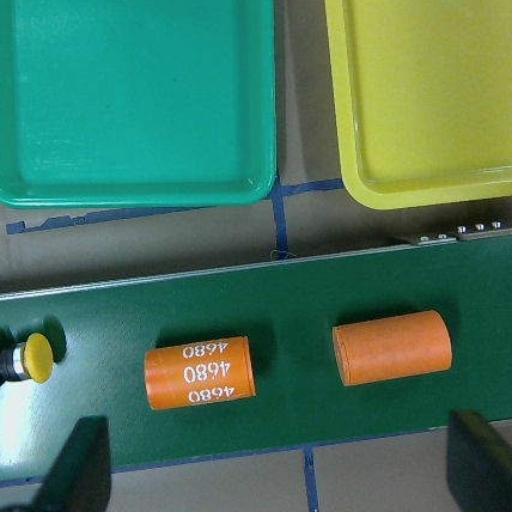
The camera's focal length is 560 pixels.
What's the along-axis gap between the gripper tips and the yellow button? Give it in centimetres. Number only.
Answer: 27.4
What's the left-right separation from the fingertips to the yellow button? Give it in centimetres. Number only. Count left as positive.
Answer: 16.8
